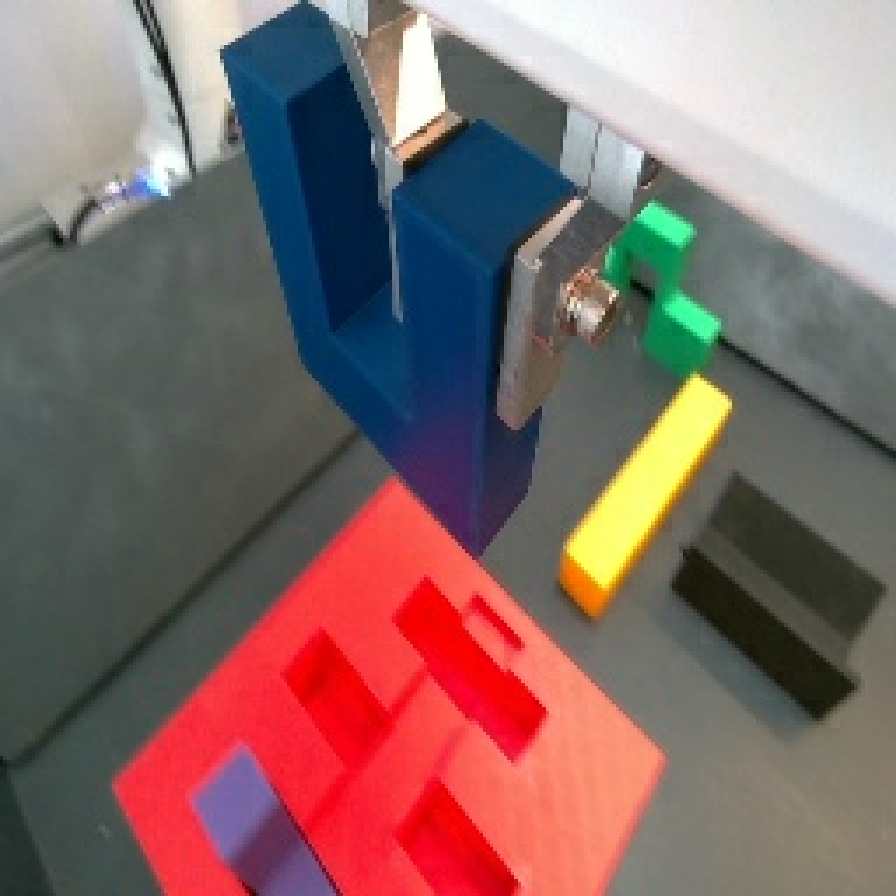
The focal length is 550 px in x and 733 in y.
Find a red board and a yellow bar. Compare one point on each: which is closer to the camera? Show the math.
Red board: at (414, 722), depth ≈ 34.1 cm
Yellow bar: at (617, 530), depth ≈ 41.8 cm
Comparison: 34.1 < 41.8
Answer: red board
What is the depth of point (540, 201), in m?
0.125
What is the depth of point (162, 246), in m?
0.417
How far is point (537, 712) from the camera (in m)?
0.346
